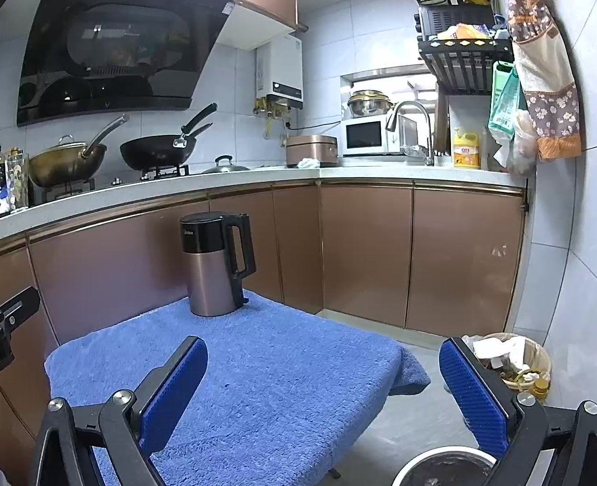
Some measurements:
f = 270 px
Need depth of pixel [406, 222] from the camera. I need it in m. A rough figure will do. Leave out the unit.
1.1
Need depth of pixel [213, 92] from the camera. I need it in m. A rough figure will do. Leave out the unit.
1.4
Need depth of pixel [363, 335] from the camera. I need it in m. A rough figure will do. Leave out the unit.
0.5
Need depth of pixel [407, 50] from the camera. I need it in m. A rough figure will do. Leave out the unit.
1.3
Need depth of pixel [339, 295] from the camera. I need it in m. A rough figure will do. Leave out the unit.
1.3
